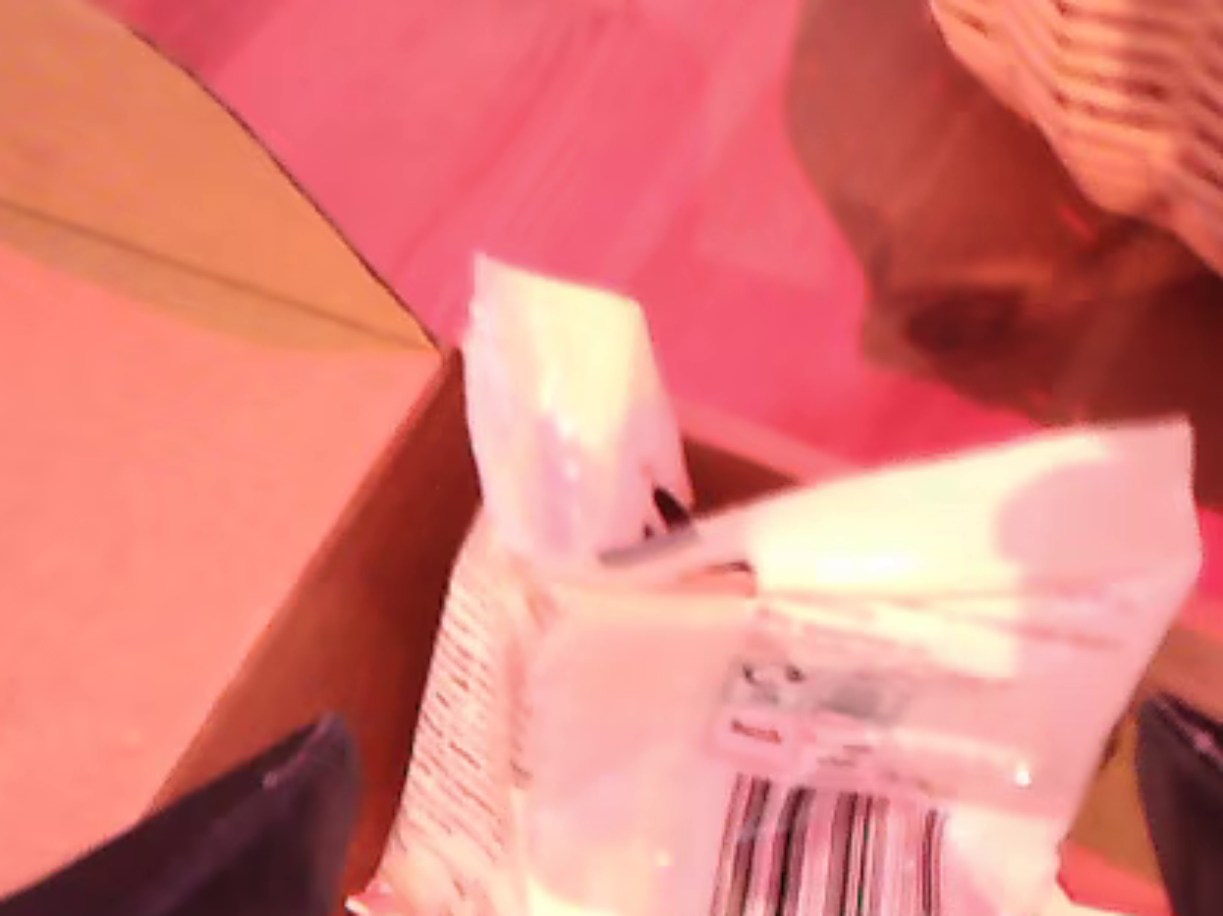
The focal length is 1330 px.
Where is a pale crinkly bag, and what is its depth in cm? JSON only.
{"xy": [744, 823], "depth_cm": 16.3}
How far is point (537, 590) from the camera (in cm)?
15.5
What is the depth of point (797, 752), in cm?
15.9
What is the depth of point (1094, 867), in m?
0.209
